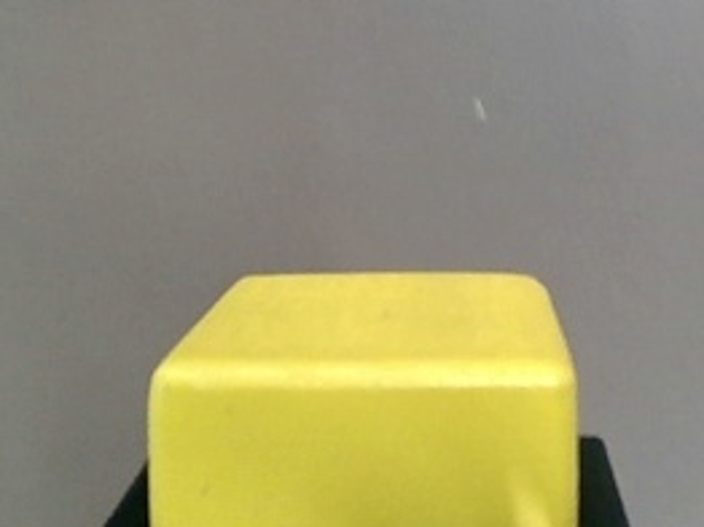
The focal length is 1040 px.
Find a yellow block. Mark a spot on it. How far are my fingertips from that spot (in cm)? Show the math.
Where the fingertips would meet: pixel (389, 493), depth ≈ 16.4 cm
Yellow block: pixel (364, 434), depth ≈ 11.8 cm
Ahead = object depth − fingertip depth = 11.8 − 16.4 = -4.6 cm
Right of the fingertips ≈ 0.0 cm
Down from the fingertips ≈ -2.3 cm
Total distance = √(ahead² + right² + down²) = √((-4.6)² + 0.0² + (-2.3)²) = 5.1 cm
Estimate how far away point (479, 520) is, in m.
0.118
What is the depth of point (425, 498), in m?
0.118
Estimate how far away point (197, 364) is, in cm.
12.1
